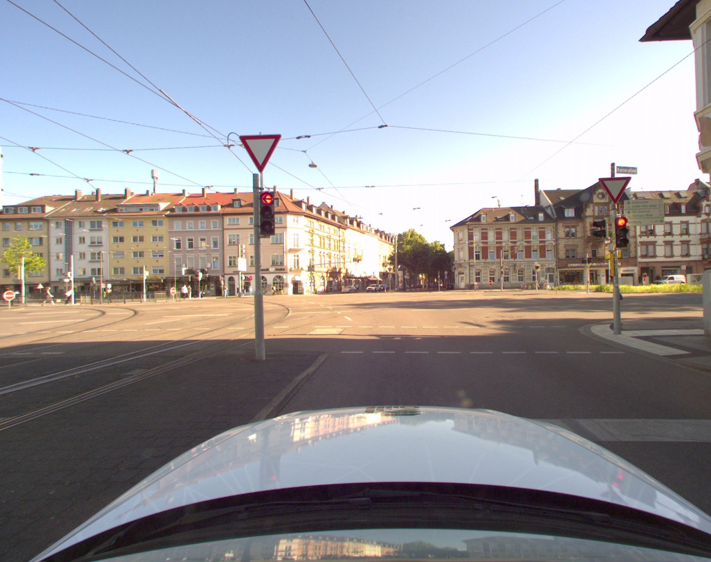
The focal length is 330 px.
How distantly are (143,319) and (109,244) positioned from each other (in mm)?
58564

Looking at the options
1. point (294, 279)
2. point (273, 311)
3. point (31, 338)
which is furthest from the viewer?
point (294, 279)

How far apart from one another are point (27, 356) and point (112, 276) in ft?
216

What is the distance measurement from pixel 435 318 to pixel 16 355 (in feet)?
37.5

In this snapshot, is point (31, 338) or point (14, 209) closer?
point (31, 338)

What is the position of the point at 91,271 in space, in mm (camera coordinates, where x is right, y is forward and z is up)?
(-46727, 64457, 1777)

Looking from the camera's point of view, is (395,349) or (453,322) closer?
(395,349)

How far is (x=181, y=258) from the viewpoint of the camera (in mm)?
61828

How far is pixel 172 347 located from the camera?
8.34 m

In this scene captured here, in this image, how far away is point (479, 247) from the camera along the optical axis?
5555 centimetres

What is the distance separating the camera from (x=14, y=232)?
65266 mm

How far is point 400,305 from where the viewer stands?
19.2m

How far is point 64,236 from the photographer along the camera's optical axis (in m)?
63.9

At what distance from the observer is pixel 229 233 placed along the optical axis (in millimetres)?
60718

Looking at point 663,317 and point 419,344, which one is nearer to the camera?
point 419,344

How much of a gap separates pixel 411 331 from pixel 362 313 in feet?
19.6

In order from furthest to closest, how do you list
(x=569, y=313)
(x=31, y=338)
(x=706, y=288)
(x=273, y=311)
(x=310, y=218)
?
(x=310, y=218) > (x=273, y=311) > (x=569, y=313) > (x=31, y=338) > (x=706, y=288)

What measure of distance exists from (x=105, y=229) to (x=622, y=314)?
7506cm

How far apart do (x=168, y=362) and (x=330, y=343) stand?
10.6ft

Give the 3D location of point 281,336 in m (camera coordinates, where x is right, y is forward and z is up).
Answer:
(-1.94, 9.19, -1.48)

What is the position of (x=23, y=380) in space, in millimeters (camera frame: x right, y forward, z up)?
(-5073, 5670, -1516)

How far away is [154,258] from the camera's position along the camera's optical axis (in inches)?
2456

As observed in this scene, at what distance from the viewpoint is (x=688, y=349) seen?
20.0 feet
